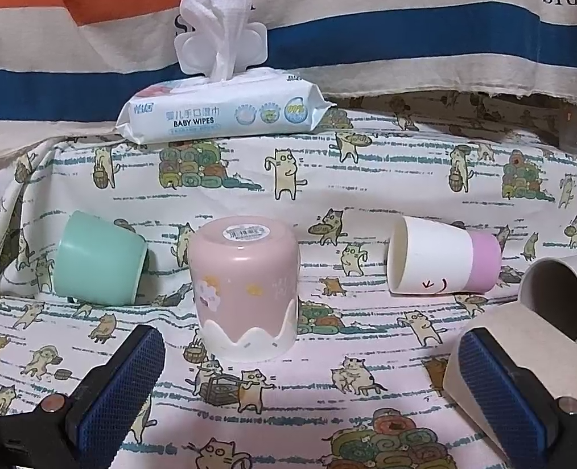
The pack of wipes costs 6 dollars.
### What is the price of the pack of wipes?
6 dollars

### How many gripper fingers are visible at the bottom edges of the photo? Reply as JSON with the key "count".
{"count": 2}

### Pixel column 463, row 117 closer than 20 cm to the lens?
no

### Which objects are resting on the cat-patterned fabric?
There is a pack of baby wipes, a mint green cup, a pink cup with a flower design, a white and pink cup, and a beige cup-like object at the right edge.

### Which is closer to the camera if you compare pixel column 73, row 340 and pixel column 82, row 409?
Should be pixel column 82, row 409.

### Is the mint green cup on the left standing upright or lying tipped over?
The mint green cup is lying tipped over on its side.

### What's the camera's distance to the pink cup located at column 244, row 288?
Depth: 23.1 cm.

